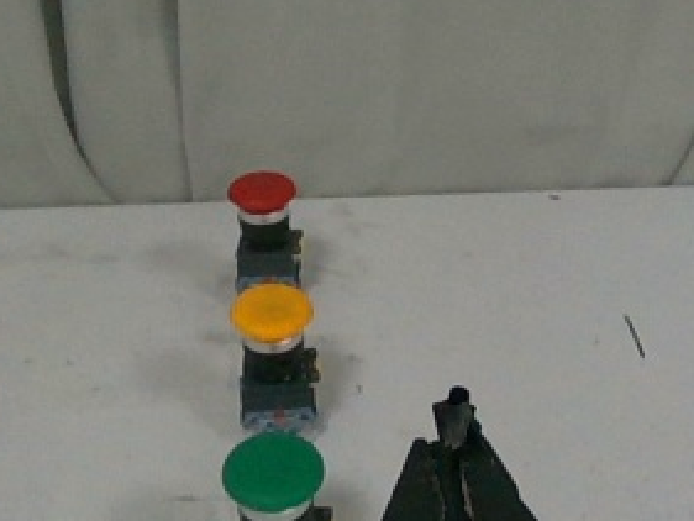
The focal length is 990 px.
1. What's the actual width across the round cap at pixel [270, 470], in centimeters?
3.7 cm.
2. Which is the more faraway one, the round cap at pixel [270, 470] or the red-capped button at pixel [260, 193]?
The red-capped button.
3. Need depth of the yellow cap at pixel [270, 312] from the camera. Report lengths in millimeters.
456 mm.
